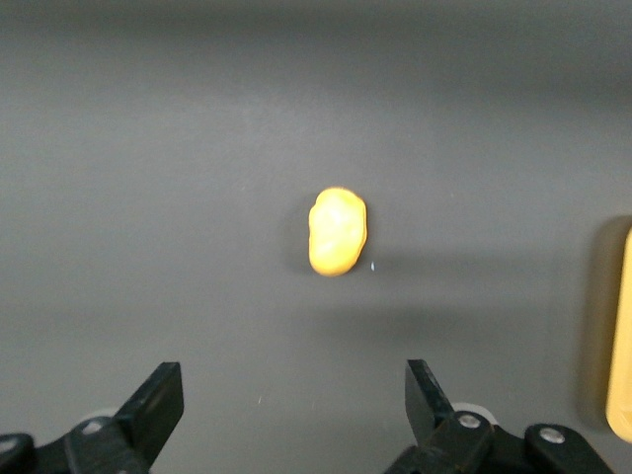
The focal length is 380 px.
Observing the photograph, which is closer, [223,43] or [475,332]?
[223,43]

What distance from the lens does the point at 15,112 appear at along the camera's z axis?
437 millimetres

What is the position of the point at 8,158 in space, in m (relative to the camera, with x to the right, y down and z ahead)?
(-0.365, -0.097, 0.446)

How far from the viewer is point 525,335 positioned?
0.445 meters

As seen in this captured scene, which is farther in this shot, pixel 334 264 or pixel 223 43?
pixel 223 43

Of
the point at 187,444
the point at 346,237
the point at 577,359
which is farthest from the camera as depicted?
the point at 187,444

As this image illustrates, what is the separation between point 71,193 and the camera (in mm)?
448

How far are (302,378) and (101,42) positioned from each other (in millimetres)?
450

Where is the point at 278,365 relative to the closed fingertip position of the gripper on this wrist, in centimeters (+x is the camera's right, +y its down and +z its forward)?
(-3.9, 9.0, 30.2)

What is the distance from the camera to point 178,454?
49.0 cm

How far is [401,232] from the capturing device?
43.6 cm

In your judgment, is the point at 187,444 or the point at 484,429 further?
the point at 187,444

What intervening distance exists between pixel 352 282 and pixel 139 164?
0.281 meters

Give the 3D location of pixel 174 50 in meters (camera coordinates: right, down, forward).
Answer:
(-0.160, -0.210, 0.420)

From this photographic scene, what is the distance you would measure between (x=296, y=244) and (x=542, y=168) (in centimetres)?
28.6

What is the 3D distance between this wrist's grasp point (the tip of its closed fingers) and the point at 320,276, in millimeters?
285

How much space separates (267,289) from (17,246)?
309mm

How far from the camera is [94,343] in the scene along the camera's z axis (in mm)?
474

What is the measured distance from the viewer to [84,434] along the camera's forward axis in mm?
101

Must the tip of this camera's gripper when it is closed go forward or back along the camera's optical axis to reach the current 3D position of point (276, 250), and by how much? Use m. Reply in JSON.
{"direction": "forward", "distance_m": 0.282}

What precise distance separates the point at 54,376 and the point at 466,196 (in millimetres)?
552

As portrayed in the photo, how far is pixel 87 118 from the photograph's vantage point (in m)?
0.434

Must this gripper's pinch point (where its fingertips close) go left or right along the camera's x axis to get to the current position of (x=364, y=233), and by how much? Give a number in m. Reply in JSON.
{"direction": "right", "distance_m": 0.058}

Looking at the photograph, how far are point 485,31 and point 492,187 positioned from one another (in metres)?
0.165

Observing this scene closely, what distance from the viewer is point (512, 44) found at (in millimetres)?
402

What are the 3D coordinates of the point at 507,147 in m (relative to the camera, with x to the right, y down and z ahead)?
(0.206, -0.103, 0.417)

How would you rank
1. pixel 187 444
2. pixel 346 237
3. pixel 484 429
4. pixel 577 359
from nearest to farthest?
pixel 484 429 < pixel 346 237 < pixel 577 359 < pixel 187 444
